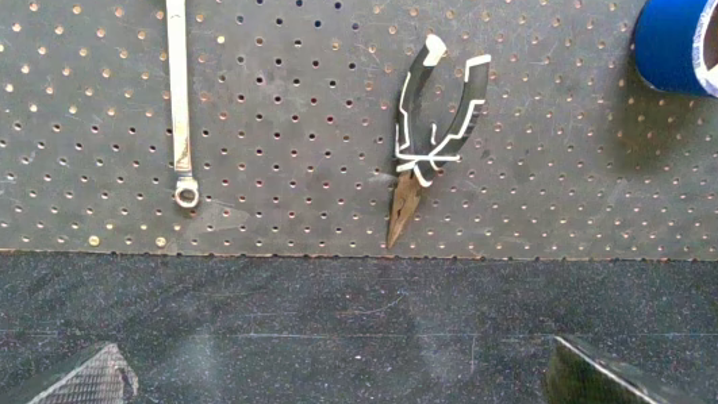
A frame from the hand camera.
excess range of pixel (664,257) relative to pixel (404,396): 6 inches.
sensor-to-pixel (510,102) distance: 13 inches.
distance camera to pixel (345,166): 13 inches.
